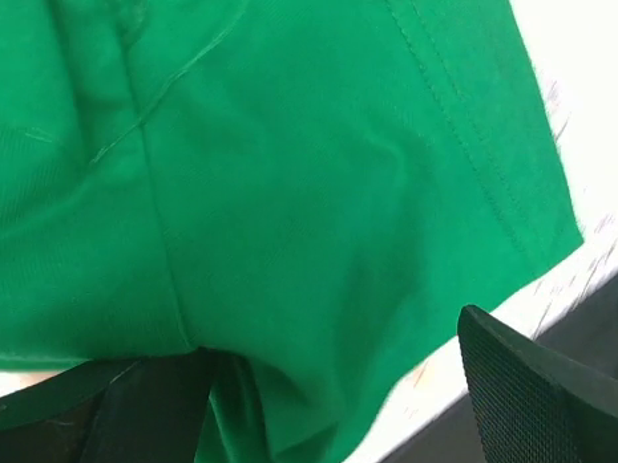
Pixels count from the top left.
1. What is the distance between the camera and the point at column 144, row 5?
About 11.3 centimeters.
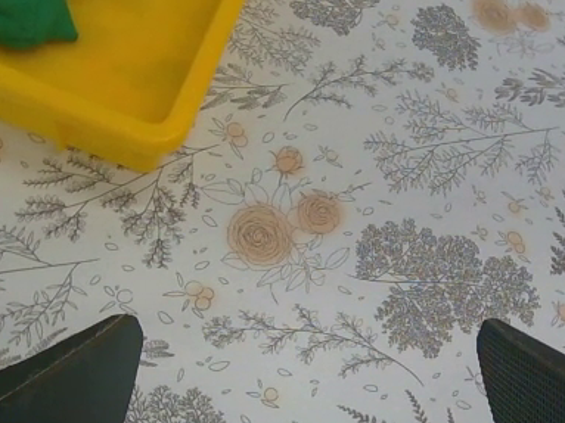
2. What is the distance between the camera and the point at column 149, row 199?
About 33.6 centimeters.
